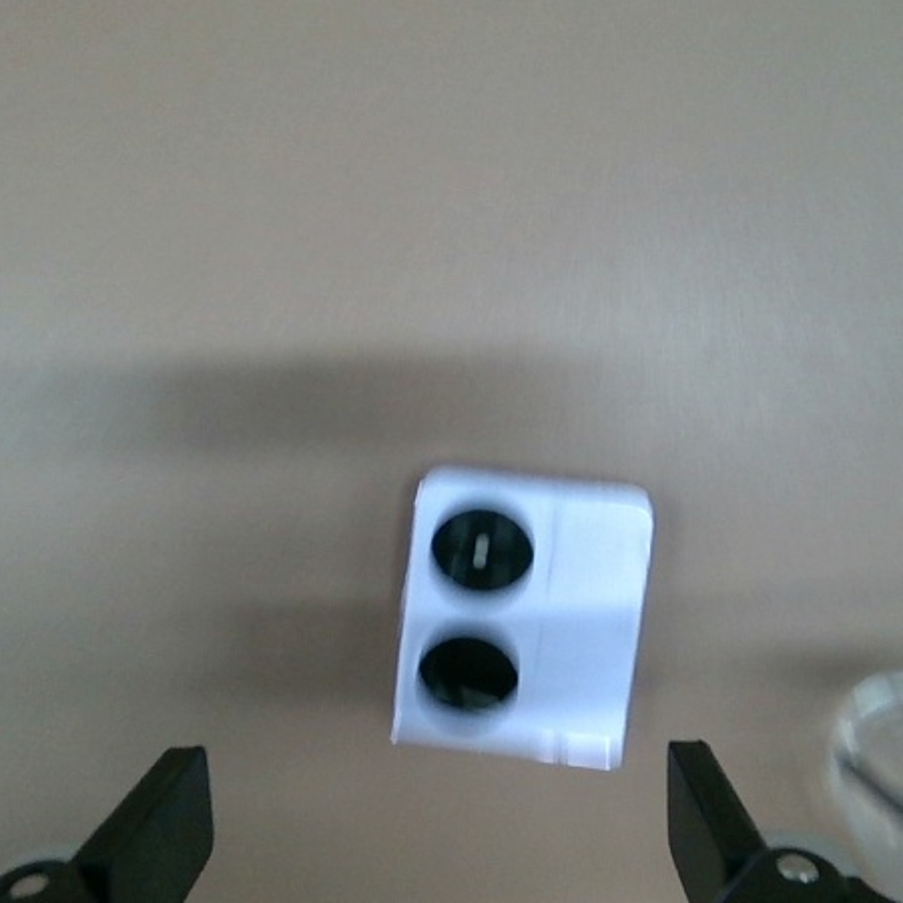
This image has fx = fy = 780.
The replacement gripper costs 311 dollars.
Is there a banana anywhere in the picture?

No, there isn't.

The gripper needs to line up with the point seen at column 520, row 617; what side-to-side move does that take, in mm?

The left/right displacement of the point seen at column 520, row 617 relative to the tool tip is 21 millimetres to the right.

Quick check: fingertips to the point seen at column 520, row 617, along the approach axis, how far, in mm?

The approach-axis offset between the TCP and the point seen at column 520, row 617 is 84 millimetres.

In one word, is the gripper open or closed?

Open

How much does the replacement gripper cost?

The replacement gripper costs 311 dollars.

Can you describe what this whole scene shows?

A white, roughly rectangular object with two dark round spots on its left side sits on a plain beige-grey surface. Two black gripper fingers reach in from the bottom corners, and part of a clear, rounded item shows at the lower right. Soft shadows fall across the surface.

